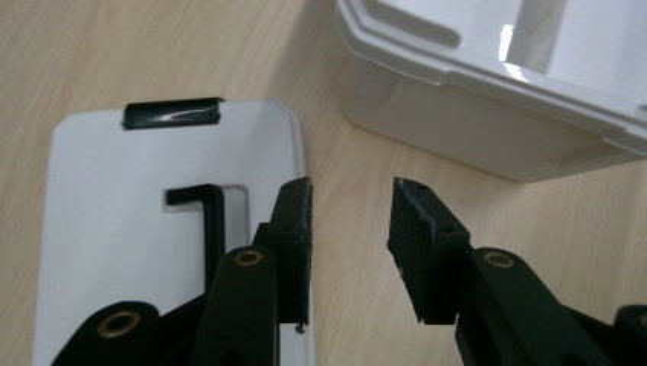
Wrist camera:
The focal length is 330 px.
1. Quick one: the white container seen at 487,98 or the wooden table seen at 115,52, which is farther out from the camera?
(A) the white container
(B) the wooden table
B
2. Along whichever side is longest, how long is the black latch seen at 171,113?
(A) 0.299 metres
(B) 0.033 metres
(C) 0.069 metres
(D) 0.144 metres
C
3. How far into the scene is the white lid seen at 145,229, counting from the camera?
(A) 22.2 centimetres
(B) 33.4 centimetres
A
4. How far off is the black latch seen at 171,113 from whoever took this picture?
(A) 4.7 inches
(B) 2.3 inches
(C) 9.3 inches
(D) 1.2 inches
C
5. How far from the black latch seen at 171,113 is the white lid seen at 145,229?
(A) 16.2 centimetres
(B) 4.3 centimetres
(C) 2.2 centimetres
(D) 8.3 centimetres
D
